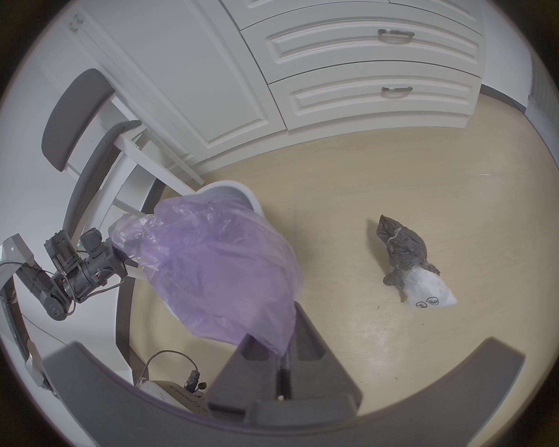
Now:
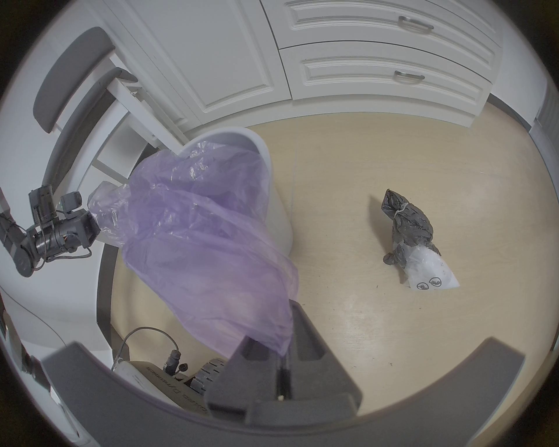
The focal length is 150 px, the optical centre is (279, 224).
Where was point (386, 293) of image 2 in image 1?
[387, 313]
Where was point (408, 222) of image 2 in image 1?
[400, 249]
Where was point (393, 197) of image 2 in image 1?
[386, 222]
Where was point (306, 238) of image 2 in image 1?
[309, 265]
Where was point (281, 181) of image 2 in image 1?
[283, 211]
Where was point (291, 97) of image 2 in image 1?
[286, 127]
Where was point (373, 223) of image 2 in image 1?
[371, 246]
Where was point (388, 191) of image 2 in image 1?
[382, 217]
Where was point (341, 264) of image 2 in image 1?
[343, 288]
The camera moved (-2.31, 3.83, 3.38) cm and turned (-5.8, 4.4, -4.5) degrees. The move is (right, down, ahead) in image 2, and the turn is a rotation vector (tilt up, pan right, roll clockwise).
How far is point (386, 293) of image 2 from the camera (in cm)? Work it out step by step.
Match in image 1: (387, 313)
Lens distortion: too large to triangulate
Depth by eye ≈ 25.7 cm
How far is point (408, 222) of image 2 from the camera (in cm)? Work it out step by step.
Match in image 1: (400, 249)
Lens distortion: too large to triangulate
Depth by eye ≈ 20.0 cm
